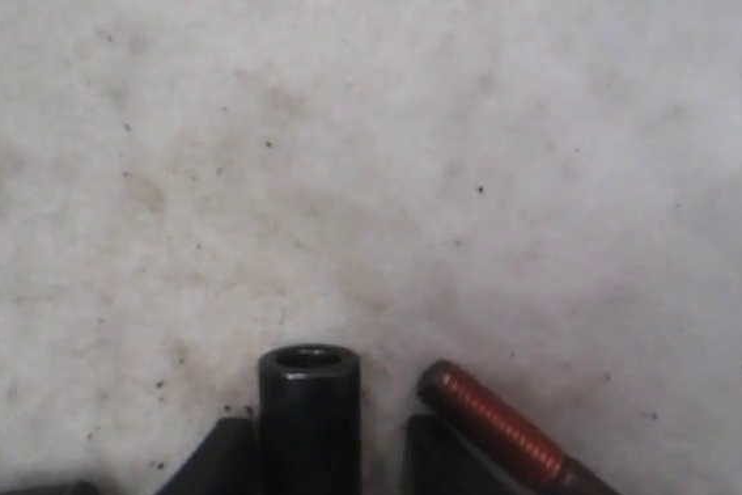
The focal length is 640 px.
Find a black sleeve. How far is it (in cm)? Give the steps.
Location: (308, 453)
Edge pixels: (261, 453), (361, 453)
Span in the image = 361 - 261 = 100 px
True span: about 1.7 cm
Depth = focal length * true span / span in the image = 640 * 1.7 / 100 = 10.9 cm
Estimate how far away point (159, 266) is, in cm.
11.7
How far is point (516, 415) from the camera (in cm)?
11.5
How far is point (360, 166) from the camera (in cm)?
11.4
